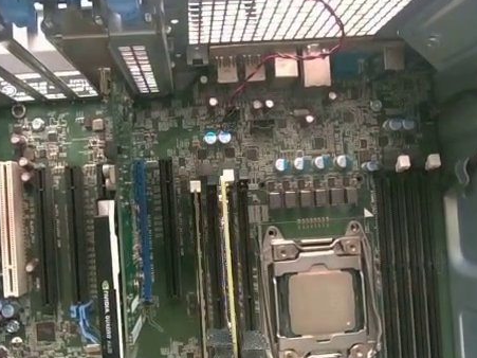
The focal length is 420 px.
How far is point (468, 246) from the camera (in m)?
0.270
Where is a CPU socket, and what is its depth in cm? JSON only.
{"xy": [322, 319], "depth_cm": 27.3}
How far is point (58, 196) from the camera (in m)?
0.276
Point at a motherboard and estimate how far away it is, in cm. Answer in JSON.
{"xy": [272, 213], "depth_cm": 28.1}
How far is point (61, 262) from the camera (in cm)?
27.5
